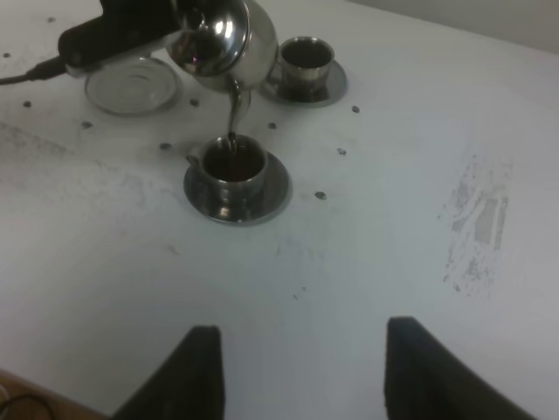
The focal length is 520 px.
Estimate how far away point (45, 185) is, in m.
0.473
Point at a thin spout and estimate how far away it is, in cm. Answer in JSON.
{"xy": [237, 103], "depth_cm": 42.5}
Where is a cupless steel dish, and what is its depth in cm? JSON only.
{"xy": [132, 87], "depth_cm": 56.1}
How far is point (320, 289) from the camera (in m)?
0.417
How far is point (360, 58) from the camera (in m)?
0.628
